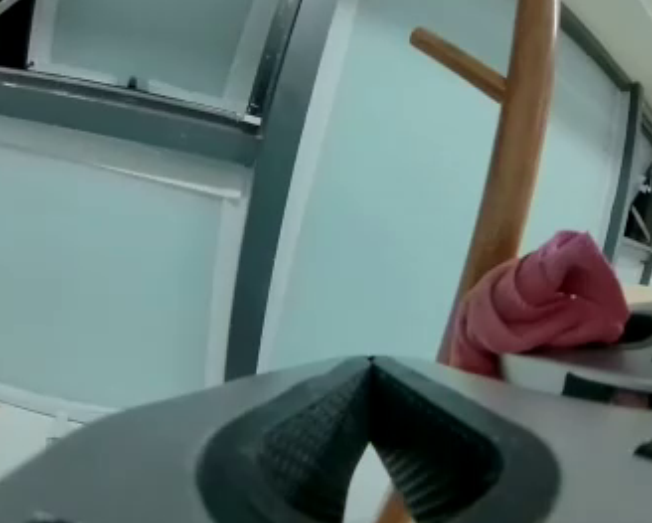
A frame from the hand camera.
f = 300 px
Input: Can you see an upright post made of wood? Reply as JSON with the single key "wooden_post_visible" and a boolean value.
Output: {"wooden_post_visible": true}
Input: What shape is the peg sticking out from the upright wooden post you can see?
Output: It is a straight, rod-like cylinder.
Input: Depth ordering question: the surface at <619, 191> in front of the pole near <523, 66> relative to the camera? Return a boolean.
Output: false
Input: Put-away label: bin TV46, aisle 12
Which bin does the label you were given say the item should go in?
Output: Bin TV46
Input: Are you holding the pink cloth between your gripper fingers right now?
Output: No, you aren't.
